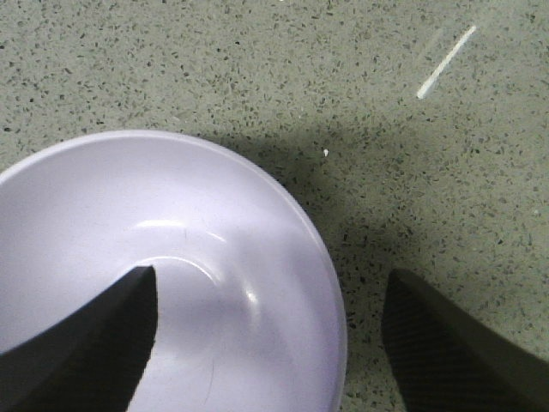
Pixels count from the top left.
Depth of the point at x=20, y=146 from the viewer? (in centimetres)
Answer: 20 centimetres.
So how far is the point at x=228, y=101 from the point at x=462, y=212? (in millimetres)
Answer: 128 millimetres.
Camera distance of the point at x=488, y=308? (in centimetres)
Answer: 20 centimetres.
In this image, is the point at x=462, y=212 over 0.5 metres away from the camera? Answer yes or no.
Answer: No.
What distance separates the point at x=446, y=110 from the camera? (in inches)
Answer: 9 inches.
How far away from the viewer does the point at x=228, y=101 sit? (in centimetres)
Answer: 21 centimetres.
